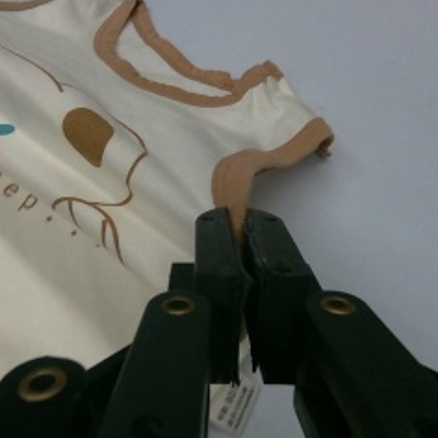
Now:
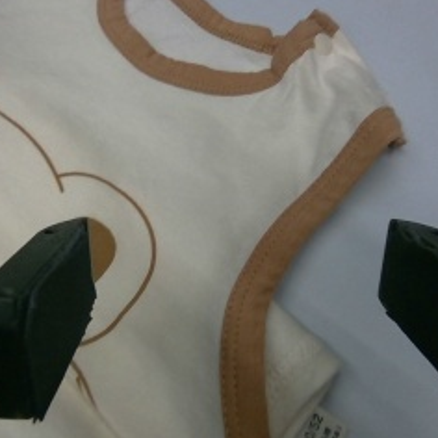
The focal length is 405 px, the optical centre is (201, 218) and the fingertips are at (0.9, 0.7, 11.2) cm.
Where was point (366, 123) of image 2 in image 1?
[307, 125]
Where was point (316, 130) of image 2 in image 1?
[270, 129]
